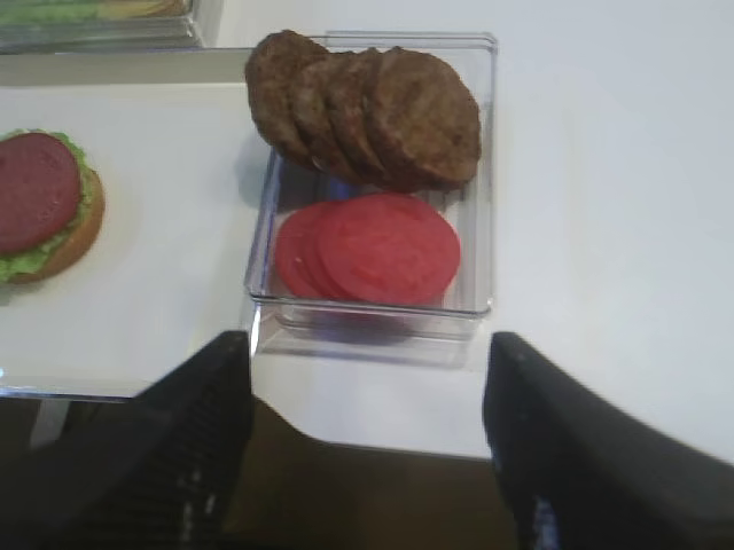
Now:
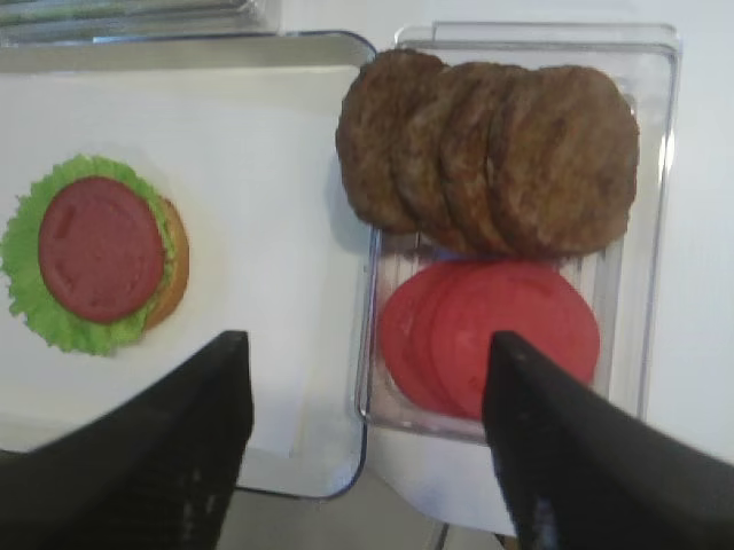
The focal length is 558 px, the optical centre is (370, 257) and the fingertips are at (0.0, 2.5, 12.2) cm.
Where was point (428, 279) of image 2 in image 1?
[317, 208]
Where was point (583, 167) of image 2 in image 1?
[437, 121]
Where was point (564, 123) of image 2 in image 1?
[420, 85]
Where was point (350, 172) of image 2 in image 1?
[255, 98]
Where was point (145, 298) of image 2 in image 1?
[52, 231]
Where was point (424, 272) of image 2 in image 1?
[314, 205]
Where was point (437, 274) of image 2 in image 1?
[325, 205]
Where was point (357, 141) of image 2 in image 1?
[261, 73]
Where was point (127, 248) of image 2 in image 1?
[46, 189]
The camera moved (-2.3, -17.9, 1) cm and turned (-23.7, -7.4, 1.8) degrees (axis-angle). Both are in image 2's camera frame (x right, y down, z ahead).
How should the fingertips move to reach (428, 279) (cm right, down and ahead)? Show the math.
In image 1: (317, 208)
Lens distortion: small
Without the rotation = (317, 208) rotated by (23.7, 7.4, -1.8) degrees = (382, -47)
Disparity in y = -47 - 279 = -326 px
Pixels from centre = -47 - 257 = -304 px
Depth = (focal length * move down - pixels from centre * move ahead) / disparity = (558 * (-17.9) - (-304) * 1) / (-326) = (-9988.2 - (-304)) / (-326) = -9684.2 / (-326) = 29.7 cm
Right of the camera = (x - centre x) * depth / focal length = (428 - 370) * 29.7 / 558 = 3.1 cm
Down from the camera = (y - centre y) * depth / focal length = (279 - 257) * 29.7 / 558 = 1.2 cm
From the fingertips = (right, down, depth) - fingertips = (3.1, 1.2, 29.7) - (0.0, 2.5, 12.2) = (3.1, -1.3, 17.5) cm
Would closing now pinch that exact spot? no
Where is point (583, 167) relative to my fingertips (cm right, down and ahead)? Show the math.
In image 1: (437, 121)
Lens distortion: small
Without the rotation = (437, 121) rotated by (23.7, 7.4, -1.8) degrees = (527, -183)
Disparity in y = -183 - 167 = -350 px
Pixels from centre = -183 - 257 = -440 px
Depth = (focal length * move down - pixels from centre * move ahead) / disparity = (558 * (-17.9) - (-440) * 1) / (-350) = (-9988.2 - (-440)) / (-350) = -9548.2 / (-350) = 27.3 cm
Right of the camera = (x - centre x) * depth / focal length = (583 - 370) * 27.3 / 558 = 10.4 cm
Down from the camera = (y - centre y) * depth / focal length = (167 - 257) * 27.3 / 558 = -4.4 cm
From the fingertips = (right, down, depth) - fingertips = (10.4, -4.4, 27.3) - (0.0, 2.5, 12.2) = (10.4, -6.9, 15.1) cm
Would closing now pinch that exact spot? no
